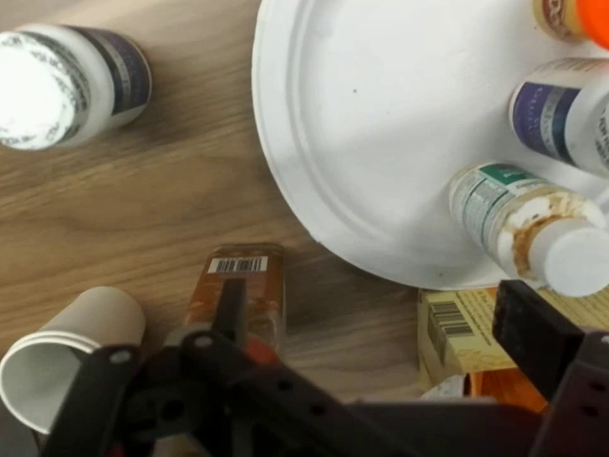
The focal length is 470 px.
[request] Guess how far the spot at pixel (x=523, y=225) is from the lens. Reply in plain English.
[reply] Looks like 18.3 cm.
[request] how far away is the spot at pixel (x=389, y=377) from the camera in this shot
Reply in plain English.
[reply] 30.4 cm from the camera.
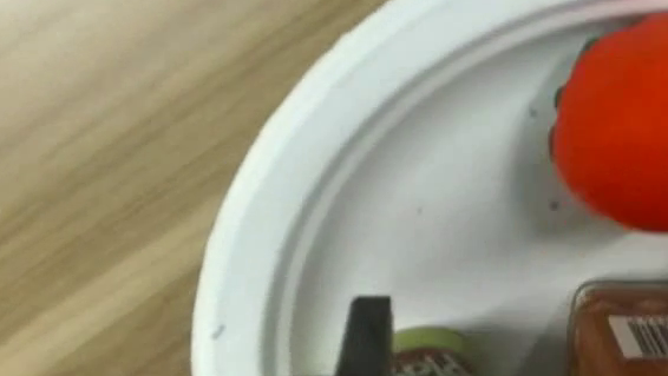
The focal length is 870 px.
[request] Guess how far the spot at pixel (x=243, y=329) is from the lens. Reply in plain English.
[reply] Looks like 20.2 cm.
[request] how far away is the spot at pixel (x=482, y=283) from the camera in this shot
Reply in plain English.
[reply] 21.7 cm from the camera.
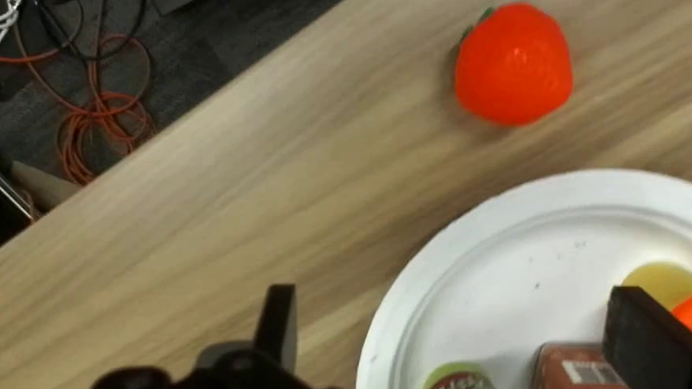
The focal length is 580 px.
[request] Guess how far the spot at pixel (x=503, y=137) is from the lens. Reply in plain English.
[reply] Looks like 26.9 cm.
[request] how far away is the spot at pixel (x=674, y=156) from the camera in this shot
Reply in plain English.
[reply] 27.0 cm from the camera.
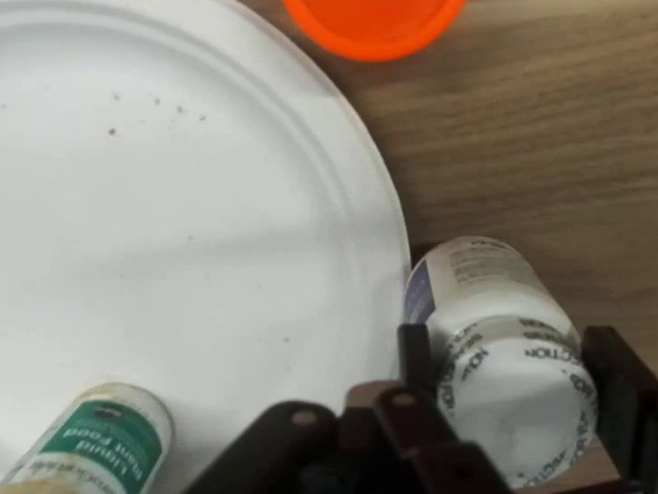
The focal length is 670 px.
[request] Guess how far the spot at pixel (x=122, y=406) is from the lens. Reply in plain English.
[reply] Looks like 25.4 cm.
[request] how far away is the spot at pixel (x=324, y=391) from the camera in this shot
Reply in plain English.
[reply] 25.5 cm from the camera.
